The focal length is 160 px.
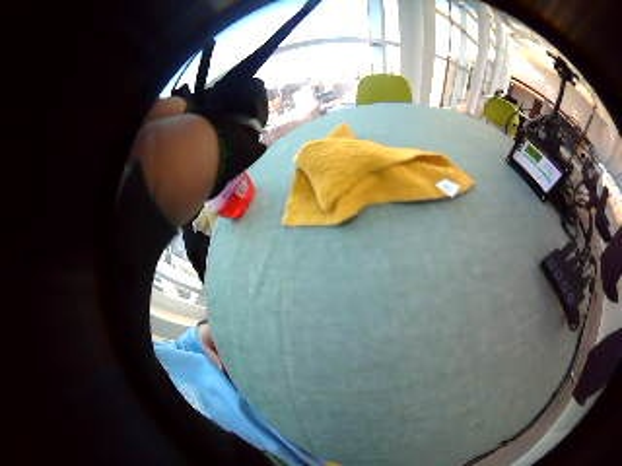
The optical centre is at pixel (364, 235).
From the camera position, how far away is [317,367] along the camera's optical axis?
0.361ft

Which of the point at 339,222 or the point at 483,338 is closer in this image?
the point at 483,338

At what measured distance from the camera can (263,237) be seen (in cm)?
19.8

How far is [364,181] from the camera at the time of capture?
0.180 m

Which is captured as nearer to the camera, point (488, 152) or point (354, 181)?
point (354, 181)

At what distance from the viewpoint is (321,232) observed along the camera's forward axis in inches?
7.39

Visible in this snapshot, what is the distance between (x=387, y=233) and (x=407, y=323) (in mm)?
96

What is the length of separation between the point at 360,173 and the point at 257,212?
18.8 cm

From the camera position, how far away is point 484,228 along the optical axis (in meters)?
0.167

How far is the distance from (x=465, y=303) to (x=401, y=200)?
0.142m

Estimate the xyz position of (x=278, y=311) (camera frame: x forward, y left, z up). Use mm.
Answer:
(143, 93, -83)

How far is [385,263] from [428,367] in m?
0.113

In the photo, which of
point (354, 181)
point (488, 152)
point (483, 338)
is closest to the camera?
point (483, 338)

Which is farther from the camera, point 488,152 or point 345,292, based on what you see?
point 488,152

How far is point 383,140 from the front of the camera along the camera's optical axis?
28.7 cm

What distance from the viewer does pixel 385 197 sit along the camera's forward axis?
0.646 feet

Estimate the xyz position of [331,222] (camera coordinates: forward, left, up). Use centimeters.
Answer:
(18.7, 4.0, 1.5)

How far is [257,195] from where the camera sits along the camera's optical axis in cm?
25.8

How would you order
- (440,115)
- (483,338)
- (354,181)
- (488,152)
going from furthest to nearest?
(440,115)
(488,152)
(354,181)
(483,338)

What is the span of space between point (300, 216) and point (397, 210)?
0.127 metres

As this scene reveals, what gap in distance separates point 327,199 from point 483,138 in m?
0.417

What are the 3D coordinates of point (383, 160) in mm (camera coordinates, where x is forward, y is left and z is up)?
(172, -22, 87)

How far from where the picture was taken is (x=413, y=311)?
0.131m
